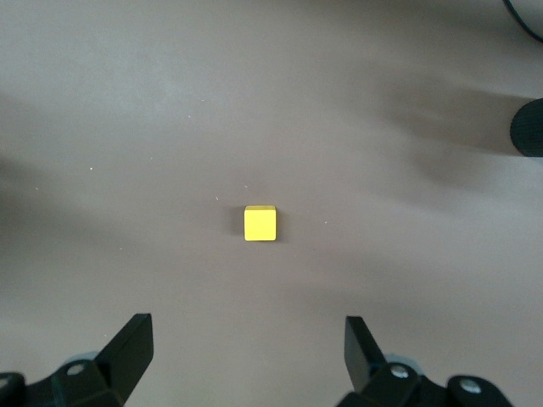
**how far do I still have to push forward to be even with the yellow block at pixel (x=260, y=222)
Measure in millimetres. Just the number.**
357

